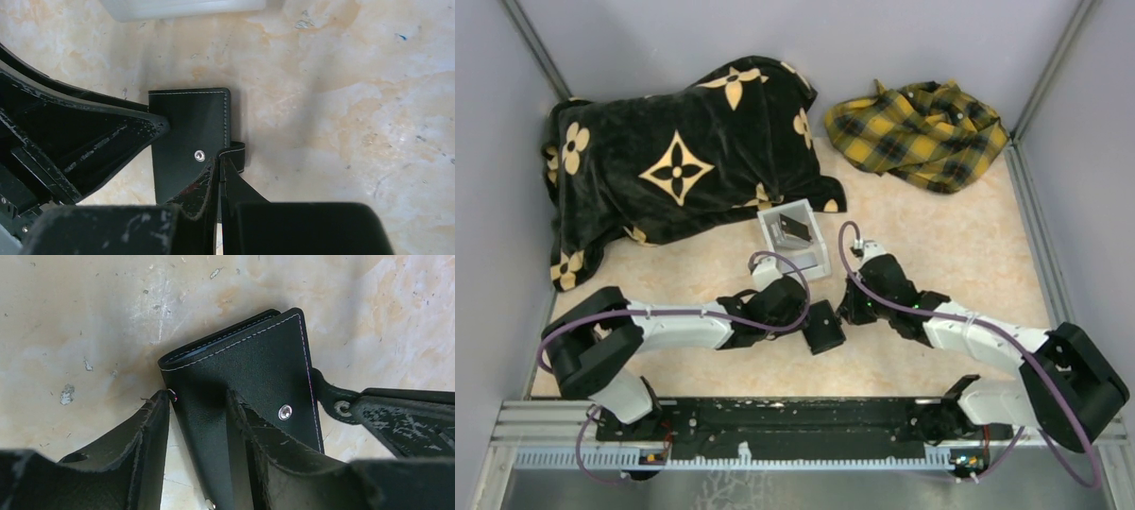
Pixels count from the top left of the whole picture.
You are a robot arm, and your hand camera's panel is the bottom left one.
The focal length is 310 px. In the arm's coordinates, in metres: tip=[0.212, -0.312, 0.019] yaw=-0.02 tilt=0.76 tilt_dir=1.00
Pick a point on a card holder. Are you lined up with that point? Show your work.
Card holder: pixel (253, 367)
Where the gripper would land if lowered straight down: (195, 397)
Gap right in the picture ≈ 0.028 m
Gap up in the picture ≈ 0.013 m
Picture right, in the arm's axes = (cos(yaw), sin(yaw)) = (cos(-0.02), sin(-0.02)) = (1.000, -0.020)
Picture up, in the arm's axes = (-sin(yaw), cos(yaw)) = (0.020, 1.000)
Move = gap right × picture right + gap up × picture up = 0.028 × (1.000, -0.020) + 0.013 × (0.020, 1.000) = (0.028, 0.012) m
Target = tip + move = (0.212, -0.312) + (0.028, 0.012) = (0.240, -0.300) m
Length of the move = √(0.028² + 0.012²) = 0.030 m
Lined up (within 0.02 m)? 0.030 ≥ 0.02, so no
